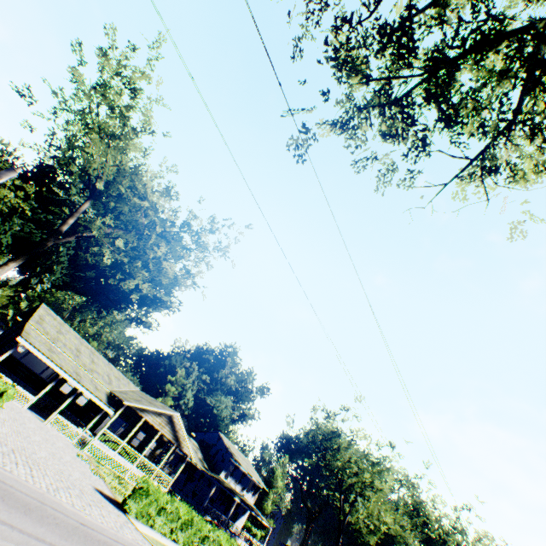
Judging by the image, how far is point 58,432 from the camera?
22.4 meters

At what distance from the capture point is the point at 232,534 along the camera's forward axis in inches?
1431

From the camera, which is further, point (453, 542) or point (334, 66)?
point (453, 542)

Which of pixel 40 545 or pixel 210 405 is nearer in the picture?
pixel 40 545

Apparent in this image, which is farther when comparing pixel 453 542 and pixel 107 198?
pixel 453 542

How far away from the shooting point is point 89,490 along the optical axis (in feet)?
51.4

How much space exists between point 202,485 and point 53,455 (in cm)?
3008

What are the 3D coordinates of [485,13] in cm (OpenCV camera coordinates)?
(422, -515, 541)

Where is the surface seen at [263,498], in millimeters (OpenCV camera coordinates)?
(-2379, 54708, 66188)

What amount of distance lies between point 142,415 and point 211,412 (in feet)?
133

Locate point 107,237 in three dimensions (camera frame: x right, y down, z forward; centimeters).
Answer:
(-1164, -248, 1916)

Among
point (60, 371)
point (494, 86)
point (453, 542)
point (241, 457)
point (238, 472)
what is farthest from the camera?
point (453, 542)

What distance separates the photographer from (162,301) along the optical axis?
55562mm

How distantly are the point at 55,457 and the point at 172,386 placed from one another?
129 ft

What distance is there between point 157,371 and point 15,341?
1676 inches

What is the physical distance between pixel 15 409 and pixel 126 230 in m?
14.9

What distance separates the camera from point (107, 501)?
1620 cm

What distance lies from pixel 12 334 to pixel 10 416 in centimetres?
1299

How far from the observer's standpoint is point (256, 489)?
152 feet

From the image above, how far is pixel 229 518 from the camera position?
4219 cm

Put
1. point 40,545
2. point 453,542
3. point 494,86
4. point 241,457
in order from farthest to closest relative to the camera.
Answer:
1. point 453,542
2. point 241,457
3. point 40,545
4. point 494,86

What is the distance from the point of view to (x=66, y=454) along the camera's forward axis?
18.8 meters

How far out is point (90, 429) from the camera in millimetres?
26938
